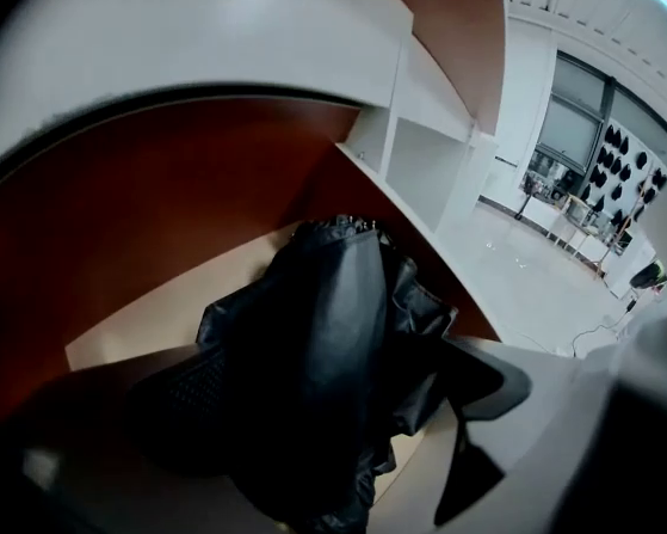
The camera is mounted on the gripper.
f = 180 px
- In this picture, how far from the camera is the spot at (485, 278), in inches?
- 35 in
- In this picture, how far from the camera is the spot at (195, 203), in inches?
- 4 in
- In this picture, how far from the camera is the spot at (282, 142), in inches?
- 4 in
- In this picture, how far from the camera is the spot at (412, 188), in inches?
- 23 in
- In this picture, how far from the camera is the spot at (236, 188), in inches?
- 4 in
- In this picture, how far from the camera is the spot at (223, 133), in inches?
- 3 in
